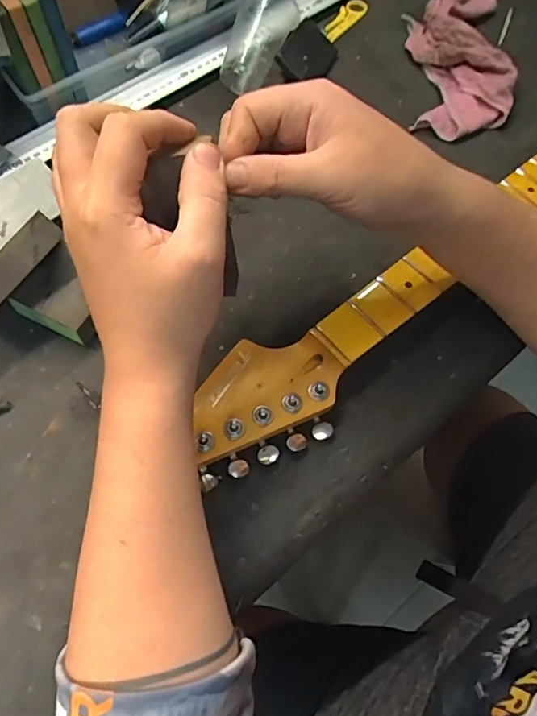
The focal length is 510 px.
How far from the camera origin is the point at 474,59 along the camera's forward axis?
0.56 meters

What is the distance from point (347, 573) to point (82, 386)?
0.87 meters

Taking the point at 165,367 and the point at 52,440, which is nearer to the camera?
the point at 165,367

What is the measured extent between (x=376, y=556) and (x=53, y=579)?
34.92 inches

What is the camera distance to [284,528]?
0.38m

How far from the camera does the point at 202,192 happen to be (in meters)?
0.26

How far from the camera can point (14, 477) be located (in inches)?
15.16

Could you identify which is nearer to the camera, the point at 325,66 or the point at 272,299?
the point at 272,299

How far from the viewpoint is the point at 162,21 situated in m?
0.51

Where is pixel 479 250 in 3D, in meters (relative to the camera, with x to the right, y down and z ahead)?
(0.142, -0.072, 0.346)

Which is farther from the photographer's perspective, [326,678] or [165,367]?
[326,678]

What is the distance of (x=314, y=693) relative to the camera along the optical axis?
54.3 cm

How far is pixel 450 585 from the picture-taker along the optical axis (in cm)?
58.2

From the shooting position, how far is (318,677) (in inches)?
22.04

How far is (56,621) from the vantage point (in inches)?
13.79

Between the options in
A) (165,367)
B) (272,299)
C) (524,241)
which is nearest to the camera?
(165,367)

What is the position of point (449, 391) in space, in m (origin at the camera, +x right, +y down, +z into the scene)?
(0.152, 0.028, 0.434)

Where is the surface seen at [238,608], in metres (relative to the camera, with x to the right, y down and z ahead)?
(-0.022, 0.178, 0.365)

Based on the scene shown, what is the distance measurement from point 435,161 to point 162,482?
0.840 feet

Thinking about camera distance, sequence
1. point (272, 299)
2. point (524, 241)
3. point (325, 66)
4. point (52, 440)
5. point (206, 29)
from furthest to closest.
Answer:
point (325, 66), point (206, 29), point (272, 299), point (52, 440), point (524, 241)

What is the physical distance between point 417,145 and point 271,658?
53.4cm

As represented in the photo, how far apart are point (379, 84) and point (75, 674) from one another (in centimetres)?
61.8

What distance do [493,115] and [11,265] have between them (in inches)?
19.66
